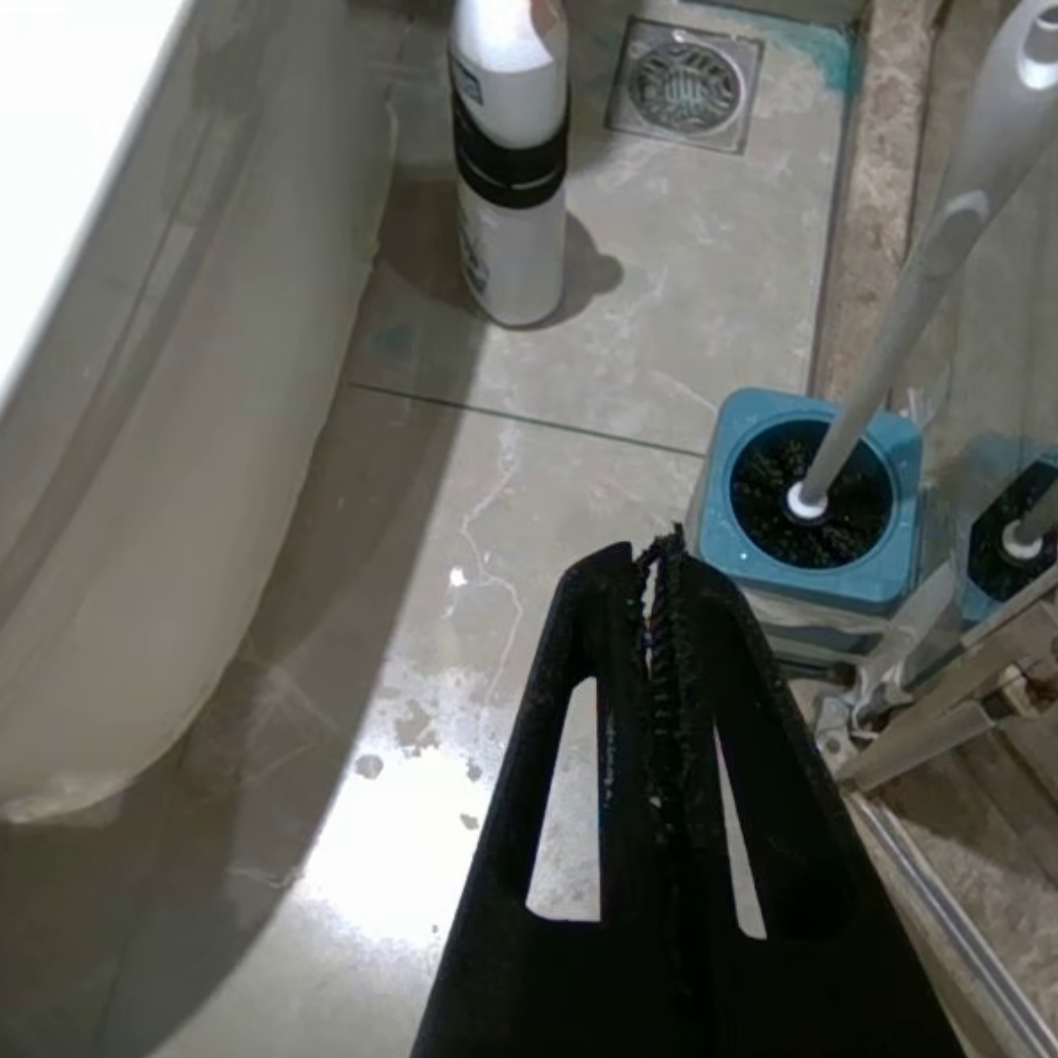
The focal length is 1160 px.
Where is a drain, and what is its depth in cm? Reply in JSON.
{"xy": [686, 73], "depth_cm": 79.5}
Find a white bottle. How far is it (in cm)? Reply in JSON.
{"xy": [512, 162], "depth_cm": 58.9}
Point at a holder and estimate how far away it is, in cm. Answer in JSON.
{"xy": [810, 506], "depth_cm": 53.5}
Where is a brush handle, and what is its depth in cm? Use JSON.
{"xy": [952, 233], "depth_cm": 35.0}
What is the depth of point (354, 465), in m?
0.71
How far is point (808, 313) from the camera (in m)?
0.75
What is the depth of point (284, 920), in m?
0.64
